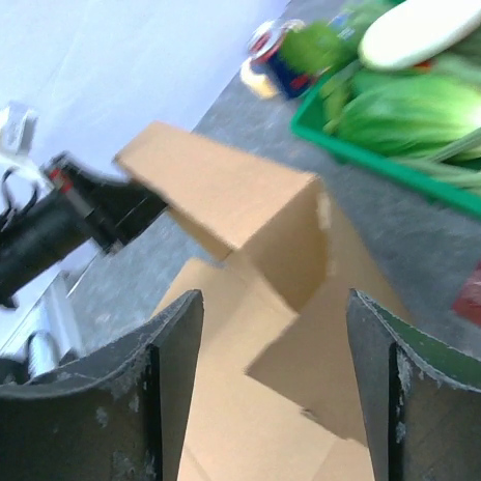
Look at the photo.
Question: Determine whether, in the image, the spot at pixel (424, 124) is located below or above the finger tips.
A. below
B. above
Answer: B.

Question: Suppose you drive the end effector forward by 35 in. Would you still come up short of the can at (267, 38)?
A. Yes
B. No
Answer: B.

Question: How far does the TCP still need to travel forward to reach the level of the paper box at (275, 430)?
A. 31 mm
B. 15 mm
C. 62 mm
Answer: A.

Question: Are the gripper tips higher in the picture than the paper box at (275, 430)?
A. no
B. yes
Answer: B.

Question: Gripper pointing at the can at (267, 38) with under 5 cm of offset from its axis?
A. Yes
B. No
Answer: B.

